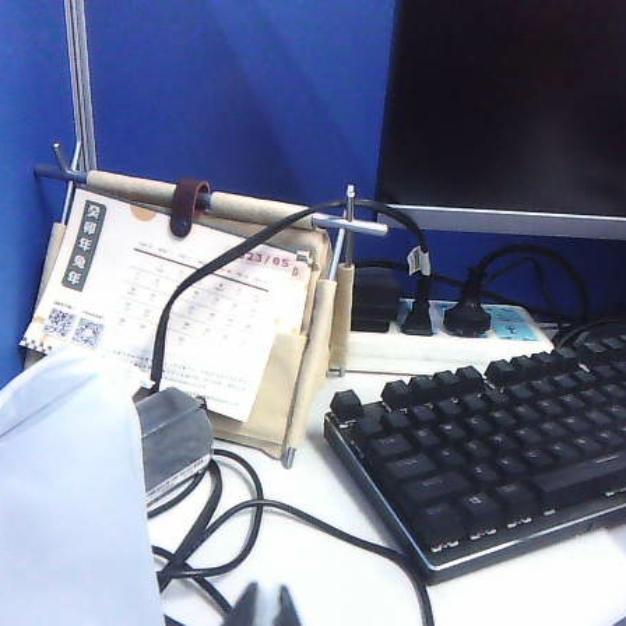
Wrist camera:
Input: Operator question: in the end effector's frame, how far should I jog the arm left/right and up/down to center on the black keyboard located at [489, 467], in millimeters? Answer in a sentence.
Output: Move the gripper 101 millimeters to the right and 167 millimeters down.
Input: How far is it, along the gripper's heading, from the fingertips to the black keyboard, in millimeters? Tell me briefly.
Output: Something like 224 millimeters.
